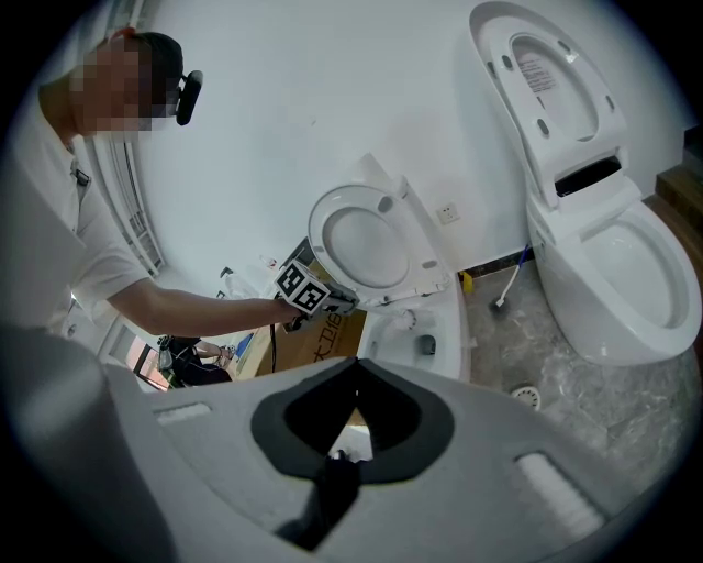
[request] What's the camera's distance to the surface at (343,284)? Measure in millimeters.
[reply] It's 613mm away.
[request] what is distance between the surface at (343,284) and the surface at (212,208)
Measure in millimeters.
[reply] The distance is about 1124mm.
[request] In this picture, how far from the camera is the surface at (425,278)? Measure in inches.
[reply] The camera is 18.4in from the surface at (425,278).
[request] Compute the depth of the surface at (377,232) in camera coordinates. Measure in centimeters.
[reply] The camera is 43.3cm from the surface at (377,232).
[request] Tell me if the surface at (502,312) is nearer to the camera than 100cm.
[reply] yes
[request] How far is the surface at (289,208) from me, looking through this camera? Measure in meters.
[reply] Its depth is about 0.788m.
